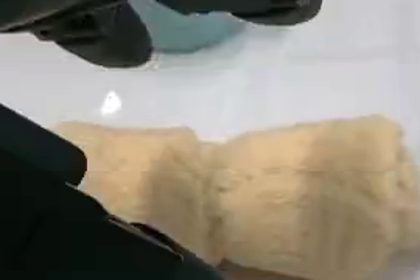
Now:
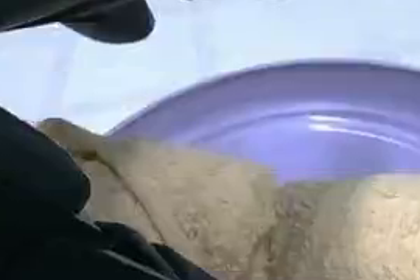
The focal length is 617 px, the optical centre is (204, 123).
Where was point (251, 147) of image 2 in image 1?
out of view
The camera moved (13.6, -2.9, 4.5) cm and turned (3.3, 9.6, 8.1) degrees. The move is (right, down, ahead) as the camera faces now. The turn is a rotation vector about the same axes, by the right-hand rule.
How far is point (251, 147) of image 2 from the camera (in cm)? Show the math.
Match in image 1: out of view, so can't triangulate
Estimated depth ≈ 26.1 cm
